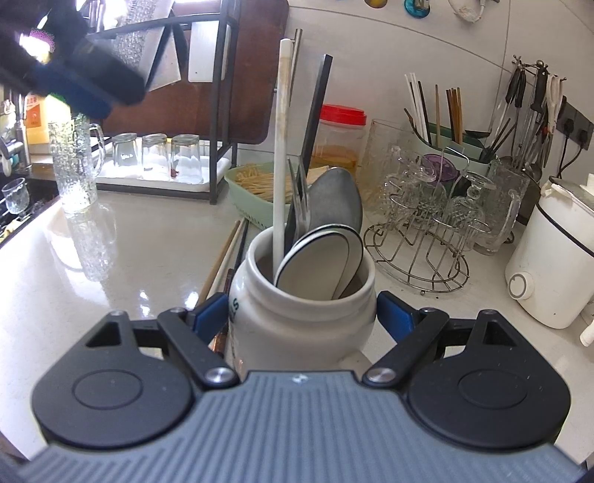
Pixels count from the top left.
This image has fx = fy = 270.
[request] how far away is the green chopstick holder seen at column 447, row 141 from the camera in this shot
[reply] approximately 0.45 metres
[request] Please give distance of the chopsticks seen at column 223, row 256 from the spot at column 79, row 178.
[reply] approximately 0.30 metres
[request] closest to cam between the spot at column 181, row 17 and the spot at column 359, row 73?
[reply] the spot at column 181, row 17
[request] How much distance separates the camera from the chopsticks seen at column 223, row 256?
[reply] approximately 0.32 metres
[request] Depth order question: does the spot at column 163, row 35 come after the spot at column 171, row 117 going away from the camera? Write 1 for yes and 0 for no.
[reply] 0
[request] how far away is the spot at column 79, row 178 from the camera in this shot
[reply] approximately 0.34 metres
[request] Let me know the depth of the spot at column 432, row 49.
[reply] approximately 0.41 metres
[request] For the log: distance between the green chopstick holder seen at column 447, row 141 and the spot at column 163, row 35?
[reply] approximately 0.52 metres
